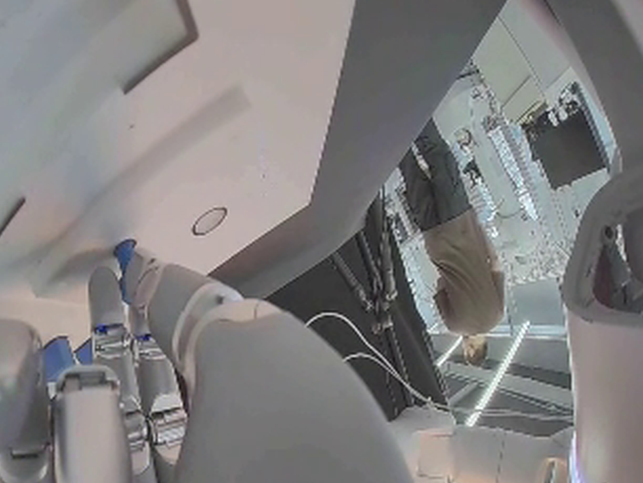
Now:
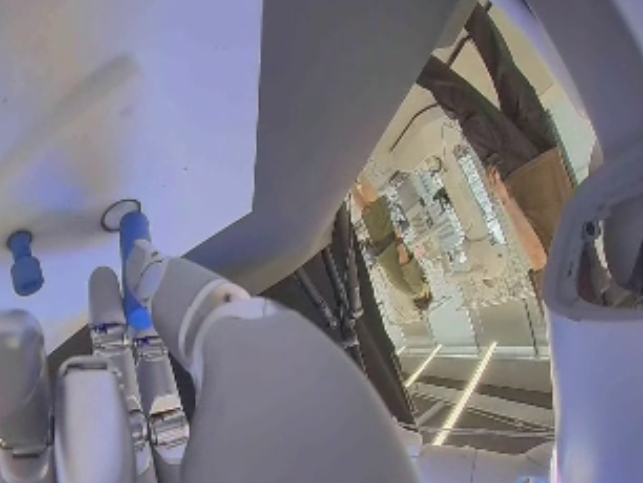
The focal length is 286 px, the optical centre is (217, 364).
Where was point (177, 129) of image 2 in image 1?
[267, 145]
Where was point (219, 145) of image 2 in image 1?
[294, 155]
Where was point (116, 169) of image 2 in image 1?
[215, 180]
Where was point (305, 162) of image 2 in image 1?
[357, 161]
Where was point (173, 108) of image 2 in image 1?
[267, 129]
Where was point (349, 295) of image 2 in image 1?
[383, 277]
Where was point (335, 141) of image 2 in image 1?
[383, 141]
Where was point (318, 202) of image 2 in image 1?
[358, 195]
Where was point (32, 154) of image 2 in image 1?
[155, 169]
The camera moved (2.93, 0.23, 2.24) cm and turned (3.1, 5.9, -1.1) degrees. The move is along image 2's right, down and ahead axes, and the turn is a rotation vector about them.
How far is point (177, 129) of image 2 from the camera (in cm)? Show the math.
Match in image 1: (267, 145)
Lens distortion: too large to triangulate
Depth ≈ 10.4 cm
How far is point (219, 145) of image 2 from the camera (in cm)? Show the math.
Match in image 1: (294, 155)
Lens distortion: too large to triangulate
Depth ≈ 12.9 cm
